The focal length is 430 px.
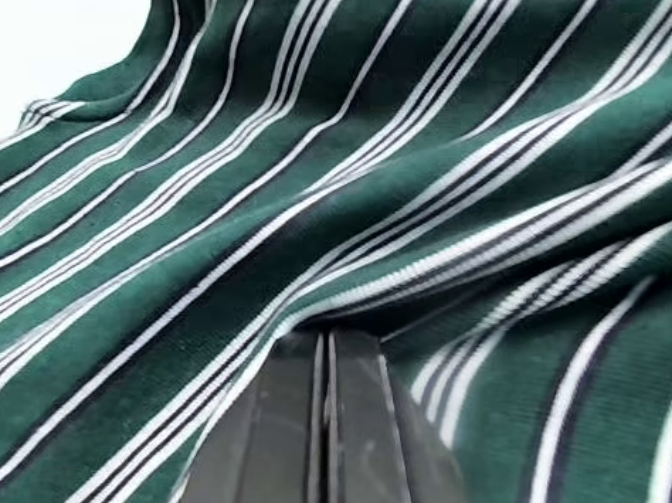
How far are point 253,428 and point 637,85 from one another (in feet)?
0.355

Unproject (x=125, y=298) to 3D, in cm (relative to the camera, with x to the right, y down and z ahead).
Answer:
(-4.8, 1.1, 9.5)

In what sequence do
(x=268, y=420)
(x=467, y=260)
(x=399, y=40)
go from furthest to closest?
(x=399, y=40) → (x=467, y=260) → (x=268, y=420)

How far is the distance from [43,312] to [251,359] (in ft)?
0.221

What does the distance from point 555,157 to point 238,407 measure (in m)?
0.078

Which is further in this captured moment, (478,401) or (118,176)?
(118,176)

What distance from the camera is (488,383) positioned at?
8.1 cm

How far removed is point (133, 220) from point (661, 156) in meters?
0.133

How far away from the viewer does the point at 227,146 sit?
13.9 cm

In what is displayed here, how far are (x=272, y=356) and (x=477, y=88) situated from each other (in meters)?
0.088

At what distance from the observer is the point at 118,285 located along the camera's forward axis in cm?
9.8

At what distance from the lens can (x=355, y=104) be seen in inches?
5.12

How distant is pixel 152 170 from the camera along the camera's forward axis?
0.464ft

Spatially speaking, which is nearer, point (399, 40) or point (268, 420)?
point (268, 420)

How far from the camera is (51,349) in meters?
0.095

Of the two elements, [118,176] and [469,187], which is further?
[118,176]

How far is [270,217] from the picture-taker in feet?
0.318

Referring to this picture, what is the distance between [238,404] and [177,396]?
0.121 ft

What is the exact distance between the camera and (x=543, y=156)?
91 millimetres

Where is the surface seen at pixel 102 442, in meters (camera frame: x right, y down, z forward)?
(-0.051, 0.042, 0.088)

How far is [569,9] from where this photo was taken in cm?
11.0

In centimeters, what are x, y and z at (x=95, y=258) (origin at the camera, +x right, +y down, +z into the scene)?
(-7.1, 0.2, 12.4)

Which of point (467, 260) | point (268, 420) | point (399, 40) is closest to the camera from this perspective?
point (268, 420)
